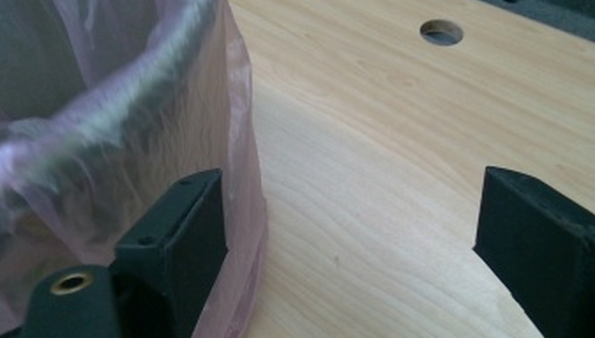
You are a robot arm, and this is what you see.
<question>How far from the camera would you say pixel (x=534, y=330) is?</question>
<answer>25.4 centimeters.</answer>
<question>Give me the difference in range between pixel (x=422, y=13) and pixel (x=585, y=296), the first being farther.</question>
<answer>39.2 centimeters.</answer>
<question>Judging by depth only, is pixel (x=466, y=130) nearer to the viewer than pixel (x=85, y=285)? True or false?</question>
<answer>False.</answer>
<question>Estimate how far from the lens pixel (x=592, y=75) is.</question>
<answer>38.0 centimeters.</answer>
<question>How far off is pixel (x=279, y=241) from whoever took this picture?</question>
<answer>30.5 centimeters.</answer>
